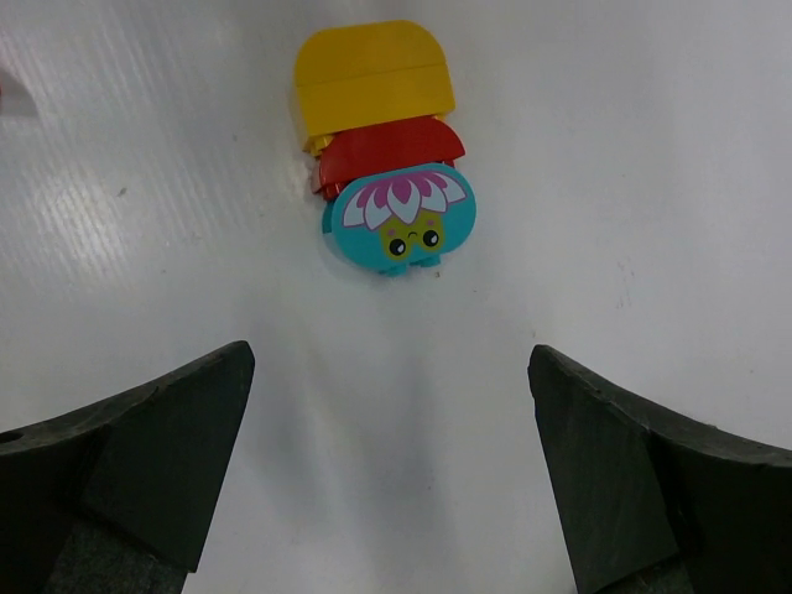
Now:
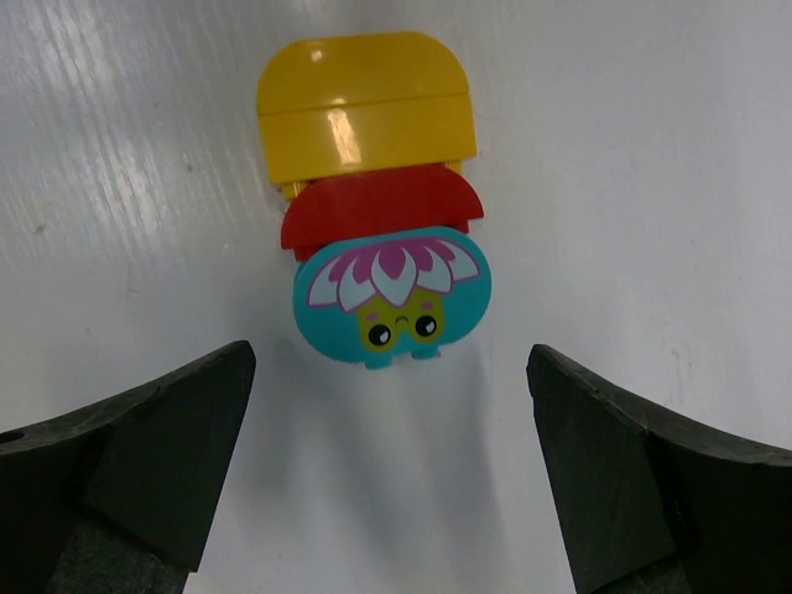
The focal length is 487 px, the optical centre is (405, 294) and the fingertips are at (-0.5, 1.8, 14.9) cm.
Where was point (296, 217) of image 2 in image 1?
[328, 161]
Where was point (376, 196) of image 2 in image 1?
[387, 141]
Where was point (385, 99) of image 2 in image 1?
[388, 70]
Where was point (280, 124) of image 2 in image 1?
[313, 91]
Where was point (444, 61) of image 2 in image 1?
[427, 41]
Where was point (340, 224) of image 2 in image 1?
[362, 164]
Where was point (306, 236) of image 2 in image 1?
[337, 175]
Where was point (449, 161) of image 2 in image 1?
[437, 114]
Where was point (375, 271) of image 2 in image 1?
[390, 198]
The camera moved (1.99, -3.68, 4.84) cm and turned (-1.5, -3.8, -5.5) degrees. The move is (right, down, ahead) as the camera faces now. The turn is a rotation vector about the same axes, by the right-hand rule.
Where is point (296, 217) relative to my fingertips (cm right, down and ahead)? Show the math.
Same point in image 1: (328, 161)
Lens distortion: small
Corrected for the turn = (328, 161) rotated by (1.5, 3.8, 5.5) degrees = (374, 143)
Shift in x = 374 - 296 = 78 px
Pixels from centre = 374 - 405 = -31 px
Depth = (focal length * move right - pixels from centre * move ahead) / shift = (487 * 1.99 - (-31) * 4.84) / 78 = (969.13 - (-150.04)) / 78 = 1119.17 / 78 = 14.3 cm
Right of the camera = (x - centre x) * depth / focal length = (296 - 405) * 14.3 / 487 = -3.2 cm
Down from the camera = (y - centre y) * depth / focal length = (217 - 294) * 14.3 / 487 = -2.3 cm
From the fingertips = (right, down, depth) - fingertips = (-3.2, -2.3, 14.3) - (-0.5, 1.8, 14.9) = (-2.7, -4.1, -0.6) cm
Would the fingertips close on that exact spot? no
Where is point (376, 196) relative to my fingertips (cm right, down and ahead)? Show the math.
Same point in image 1: (387, 141)
Lens distortion: small
Corrected for the turn = (387, 141) rotated by (1.5, 3.8, 5.5) degrees = (435, 127)
Shift in y = 127 - 196 = -69 px
Pixels from centre = 127 - 294 = -167 px
Depth = (focal length * move down - pixels from centre * move ahead) / shift = (487 * (-3.68) - (-167) * 4.84) / (-69) = (-1792.16 - (-808.28)) / (-69) = -983.88 / (-69) = 14.3 cm
Right of the camera = (x - centre x) * depth / focal length = (376 - 405) * 14.3 / 487 = -0.9 cm
Down from the camera = (y - centre y) * depth / focal length = (196 - 294) * 14.3 / 487 = -2.9 cm
From the fingertips = (right, down, depth) - fingertips = (-0.9, -2.9, 14.3) - (-0.5, 1.8, 14.9) = (-0.4, -4.7, -0.6) cm
Would the fingertips close on that exact spot? no
